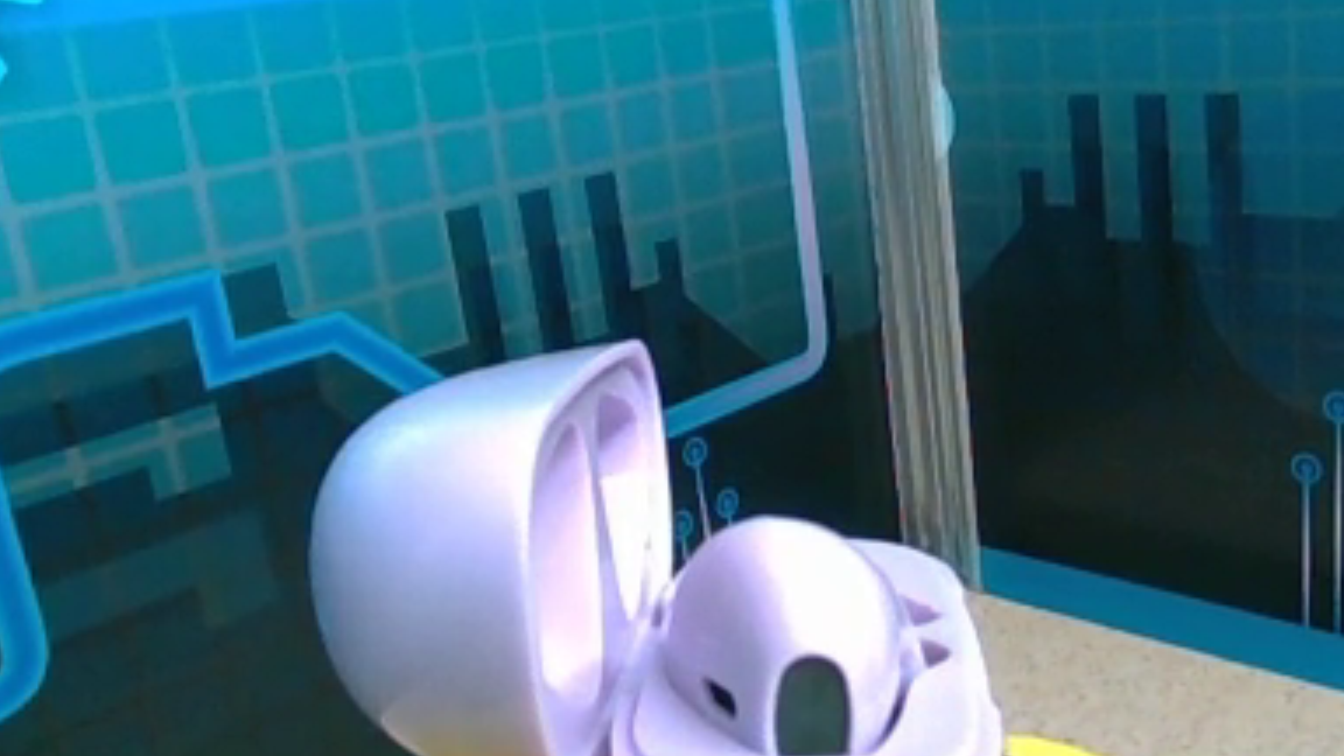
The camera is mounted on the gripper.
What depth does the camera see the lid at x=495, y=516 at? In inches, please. approx. 2.6 in
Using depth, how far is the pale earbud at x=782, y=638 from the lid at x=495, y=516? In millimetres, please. approx. 15 mm
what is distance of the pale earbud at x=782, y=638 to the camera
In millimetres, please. approx. 65 mm
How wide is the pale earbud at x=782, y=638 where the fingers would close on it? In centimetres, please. approx. 1.2 cm
